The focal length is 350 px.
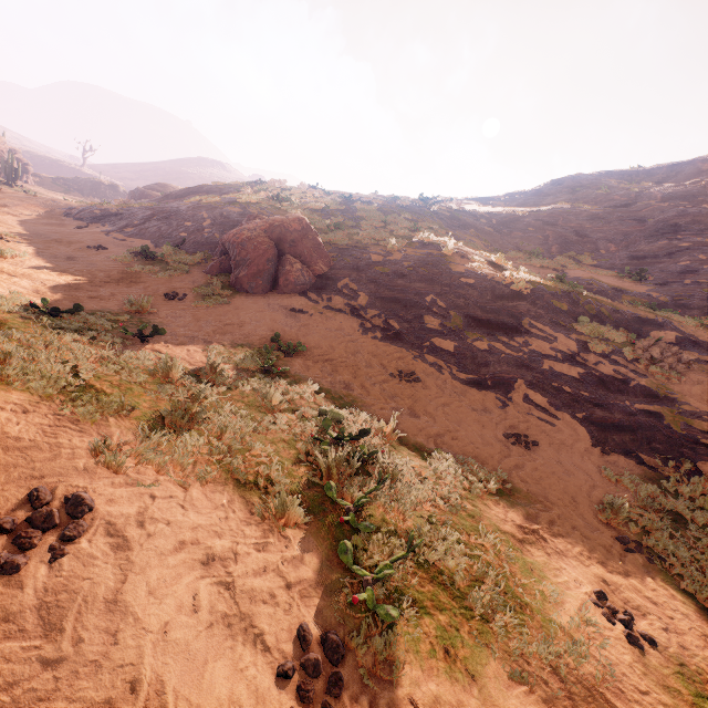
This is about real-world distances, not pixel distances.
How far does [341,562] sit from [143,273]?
11.6 metres

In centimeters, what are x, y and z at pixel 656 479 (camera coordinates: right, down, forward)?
(554, 230, 648)

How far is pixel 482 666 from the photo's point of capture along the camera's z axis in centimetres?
260

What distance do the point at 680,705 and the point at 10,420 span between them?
6.09 meters

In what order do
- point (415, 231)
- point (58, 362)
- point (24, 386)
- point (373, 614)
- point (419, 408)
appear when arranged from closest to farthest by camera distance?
point (373, 614) < point (24, 386) < point (58, 362) < point (419, 408) < point (415, 231)

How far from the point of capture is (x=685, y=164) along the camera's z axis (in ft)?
95.5

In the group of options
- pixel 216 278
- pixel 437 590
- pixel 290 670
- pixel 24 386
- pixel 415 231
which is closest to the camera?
pixel 290 670

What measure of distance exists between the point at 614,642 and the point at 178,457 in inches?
173

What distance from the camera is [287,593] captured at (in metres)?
2.69

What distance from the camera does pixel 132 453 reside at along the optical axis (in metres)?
3.45

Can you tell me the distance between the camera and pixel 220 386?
18.6 feet

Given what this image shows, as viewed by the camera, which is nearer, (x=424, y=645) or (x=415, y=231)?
(x=424, y=645)

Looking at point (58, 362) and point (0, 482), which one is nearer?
point (0, 482)

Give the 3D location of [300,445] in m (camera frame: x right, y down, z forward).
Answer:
(-0.71, 1.21, 4.68)

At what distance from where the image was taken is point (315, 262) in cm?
1280

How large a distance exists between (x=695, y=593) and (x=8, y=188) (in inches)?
1810

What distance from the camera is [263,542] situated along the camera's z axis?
3.04 meters

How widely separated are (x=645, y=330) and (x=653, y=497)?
7.14 meters

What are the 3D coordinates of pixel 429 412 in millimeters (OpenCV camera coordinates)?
(1528, 1171, 7137)

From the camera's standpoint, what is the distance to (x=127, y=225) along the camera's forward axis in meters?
17.0

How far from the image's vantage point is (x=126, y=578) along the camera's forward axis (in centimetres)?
236

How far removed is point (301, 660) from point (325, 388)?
4774 mm
